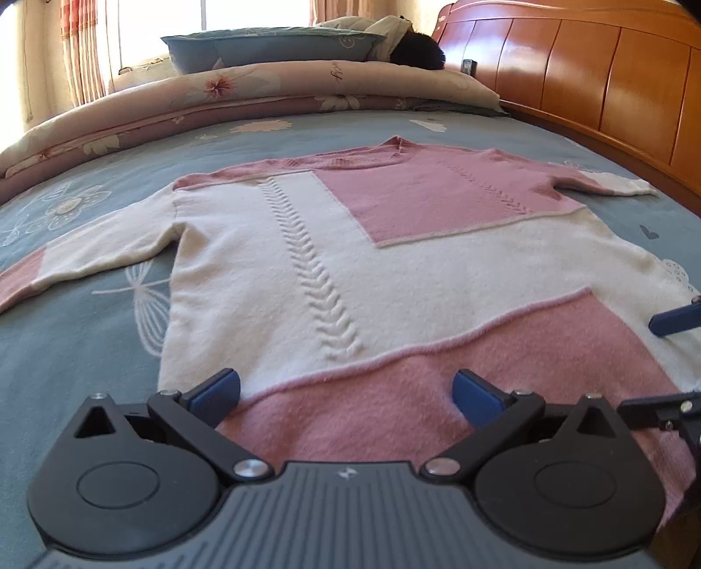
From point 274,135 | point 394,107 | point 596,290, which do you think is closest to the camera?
point 596,290

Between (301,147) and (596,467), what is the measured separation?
21.80 inches

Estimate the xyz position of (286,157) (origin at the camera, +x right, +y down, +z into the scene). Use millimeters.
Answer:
(-90, -205, 452)

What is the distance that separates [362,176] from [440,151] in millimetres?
179

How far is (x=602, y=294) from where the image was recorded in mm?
198

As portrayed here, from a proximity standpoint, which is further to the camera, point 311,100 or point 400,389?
point 311,100

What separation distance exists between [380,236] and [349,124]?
1.743 feet

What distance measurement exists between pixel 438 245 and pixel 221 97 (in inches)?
32.23

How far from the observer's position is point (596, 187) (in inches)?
14.82

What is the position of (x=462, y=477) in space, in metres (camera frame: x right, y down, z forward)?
(0.024, 0.038, 0.058)

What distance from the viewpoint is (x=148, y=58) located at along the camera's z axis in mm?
1619

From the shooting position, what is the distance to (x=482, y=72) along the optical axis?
1.060 metres

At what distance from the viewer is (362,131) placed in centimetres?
59.3

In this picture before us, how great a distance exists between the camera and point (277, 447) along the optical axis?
0.403ft

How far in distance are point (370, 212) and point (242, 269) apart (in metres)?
0.129

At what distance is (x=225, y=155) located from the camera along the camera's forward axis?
487 millimetres

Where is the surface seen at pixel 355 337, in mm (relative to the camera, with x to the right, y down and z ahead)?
(5, 22, 174)

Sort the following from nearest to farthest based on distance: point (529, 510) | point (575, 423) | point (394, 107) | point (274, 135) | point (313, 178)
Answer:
1. point (529, 510)
2. point (575, 423)
3. point (313, 178)
4. point (274, 135)
5. point (394, 107)

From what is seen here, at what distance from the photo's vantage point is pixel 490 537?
0.040m

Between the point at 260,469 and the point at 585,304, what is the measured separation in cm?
23.1

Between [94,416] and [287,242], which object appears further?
[287,242]

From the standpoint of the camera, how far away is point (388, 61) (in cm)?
91.8

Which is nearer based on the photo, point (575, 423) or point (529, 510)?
point (529, 510)
